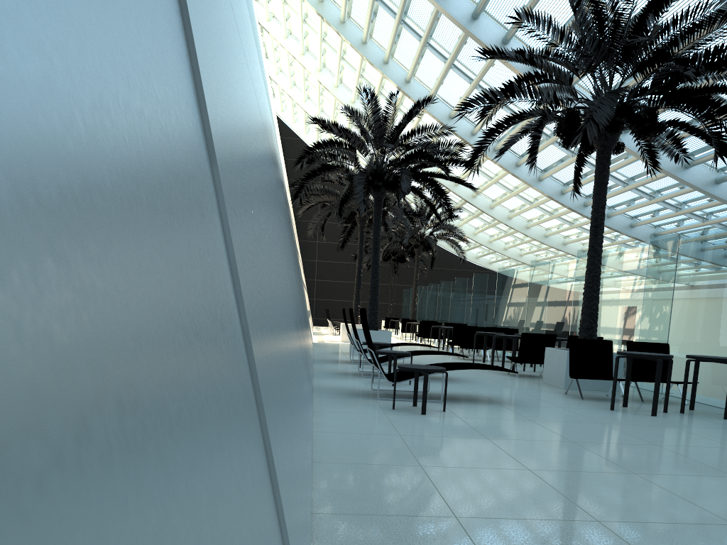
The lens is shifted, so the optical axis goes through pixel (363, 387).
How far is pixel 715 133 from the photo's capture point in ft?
30.0

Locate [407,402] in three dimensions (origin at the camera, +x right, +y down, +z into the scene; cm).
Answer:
(55, 19, 779)

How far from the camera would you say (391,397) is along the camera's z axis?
8.24 metres

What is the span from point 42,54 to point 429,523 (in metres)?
2.98

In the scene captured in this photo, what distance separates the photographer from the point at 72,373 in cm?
55

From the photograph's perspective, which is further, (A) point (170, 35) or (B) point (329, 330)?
(B) point (329, 330)

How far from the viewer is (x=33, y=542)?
432mm

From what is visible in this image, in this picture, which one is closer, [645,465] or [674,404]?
[645,465]

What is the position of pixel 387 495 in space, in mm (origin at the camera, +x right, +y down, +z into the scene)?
(145, 659, 3774)

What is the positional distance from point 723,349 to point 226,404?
9.50 meters

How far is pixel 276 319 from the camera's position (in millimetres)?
3261

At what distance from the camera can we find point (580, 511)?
3677 mm

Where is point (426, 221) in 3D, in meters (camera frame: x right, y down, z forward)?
(2.27, -6.00, 22.38)

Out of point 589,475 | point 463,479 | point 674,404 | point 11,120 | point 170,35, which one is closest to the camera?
point 11,120

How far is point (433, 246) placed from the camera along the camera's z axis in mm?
28862

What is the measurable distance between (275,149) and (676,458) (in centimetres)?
971

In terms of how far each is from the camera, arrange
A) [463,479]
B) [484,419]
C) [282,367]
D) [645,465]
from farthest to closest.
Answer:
[484,419] → [645,465] → [463,479] → [282,367]

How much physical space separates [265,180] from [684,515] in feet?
12.5

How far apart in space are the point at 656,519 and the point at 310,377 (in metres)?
5.56

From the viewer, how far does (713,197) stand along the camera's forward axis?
16.5 m

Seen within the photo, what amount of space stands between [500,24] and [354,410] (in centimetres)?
1316

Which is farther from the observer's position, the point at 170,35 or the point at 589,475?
the point at 589,475

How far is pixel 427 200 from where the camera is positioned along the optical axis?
667 inches
